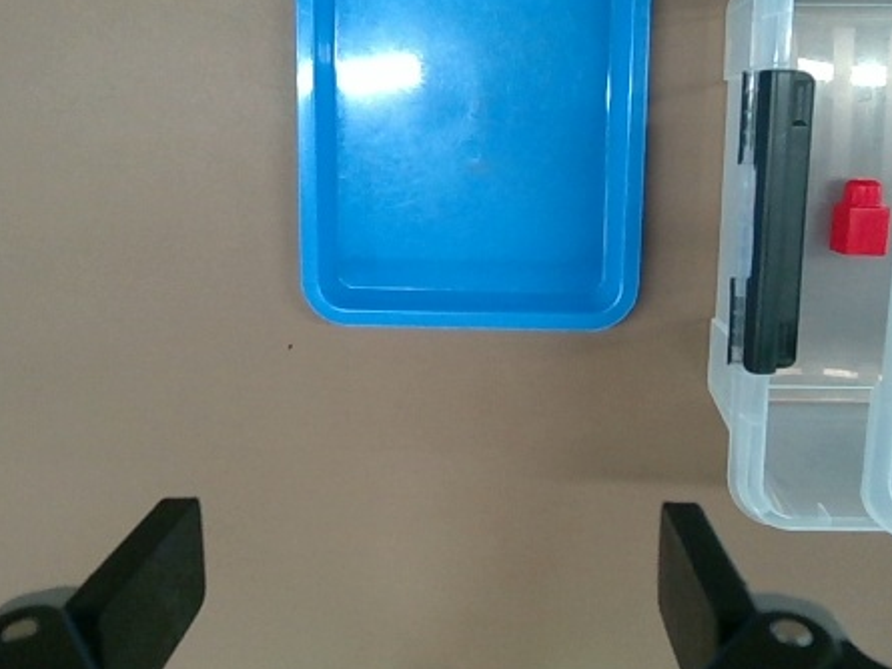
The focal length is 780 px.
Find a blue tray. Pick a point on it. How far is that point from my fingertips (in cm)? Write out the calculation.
Where the fingertips would meet: pixel (430, 548), depth ≈ 16.4 cm
Blue tray: pixel (476, 17), depth ≈ 60.4 cm
Forward = object depth - fingertip depth = 60.4 - 16.4 = 44.0 cm
Right of the fingertips ≈ 0.8 cm
Down from the fingertips ≈ -24.8 cm
Total distance = √(forward² + right² + down²) = √(44.0² + 0.8² + (-24.8)²) = 50.5 cm
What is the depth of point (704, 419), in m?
0.649
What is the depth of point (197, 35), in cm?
61.4
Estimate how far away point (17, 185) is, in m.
0.635
